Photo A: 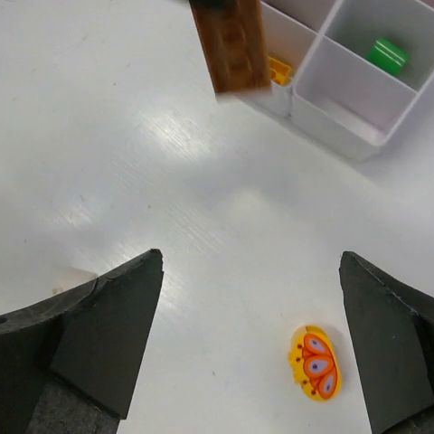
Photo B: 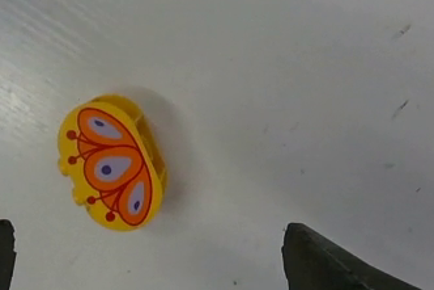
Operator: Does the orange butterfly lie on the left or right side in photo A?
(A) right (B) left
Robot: A
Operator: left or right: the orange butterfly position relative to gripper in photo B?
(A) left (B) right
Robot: A
